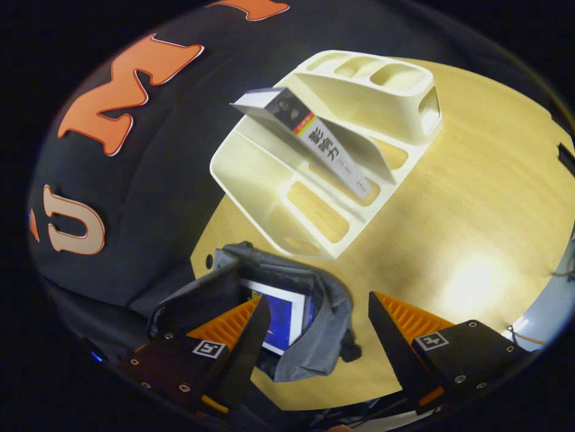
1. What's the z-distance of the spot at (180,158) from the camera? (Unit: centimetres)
45.7 cm
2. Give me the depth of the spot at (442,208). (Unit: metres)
0.216 m
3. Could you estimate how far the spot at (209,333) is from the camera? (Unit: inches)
3.3 in
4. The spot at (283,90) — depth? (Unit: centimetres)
12.5 cm
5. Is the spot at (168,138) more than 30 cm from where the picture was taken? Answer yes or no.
yes
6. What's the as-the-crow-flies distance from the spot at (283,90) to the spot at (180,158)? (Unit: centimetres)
45.1 cm
